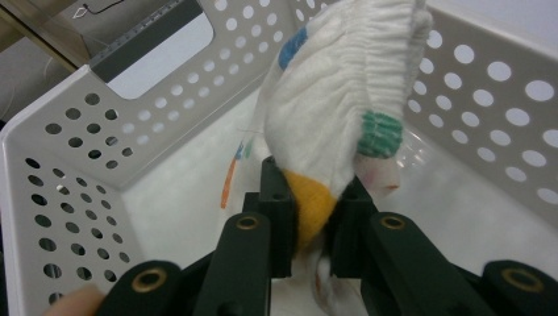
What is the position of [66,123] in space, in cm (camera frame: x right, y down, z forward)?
(-13.3, -2.2, 17.8)

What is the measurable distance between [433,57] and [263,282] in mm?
130

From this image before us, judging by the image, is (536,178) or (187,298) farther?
(536,178)

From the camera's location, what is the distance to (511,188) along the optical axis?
14.4 centimetres

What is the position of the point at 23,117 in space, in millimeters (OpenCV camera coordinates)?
(-149, -24, 164)

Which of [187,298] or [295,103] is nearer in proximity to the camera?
[187,298]

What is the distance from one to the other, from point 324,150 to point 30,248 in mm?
136

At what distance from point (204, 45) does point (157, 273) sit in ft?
0.57

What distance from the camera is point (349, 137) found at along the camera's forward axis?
0.08 m

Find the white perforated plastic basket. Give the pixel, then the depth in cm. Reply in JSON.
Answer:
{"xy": [78, 191], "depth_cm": 18.0}

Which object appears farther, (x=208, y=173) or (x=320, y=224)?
(x=208, y=173)

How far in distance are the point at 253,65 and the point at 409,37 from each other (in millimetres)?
167

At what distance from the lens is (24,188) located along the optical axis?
146 millimetres

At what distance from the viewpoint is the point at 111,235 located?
17.7 cm

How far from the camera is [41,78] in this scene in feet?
5.65

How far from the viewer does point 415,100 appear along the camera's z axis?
6.44 inches

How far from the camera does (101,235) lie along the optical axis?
170mm

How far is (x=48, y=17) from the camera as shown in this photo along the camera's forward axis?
1327 mm
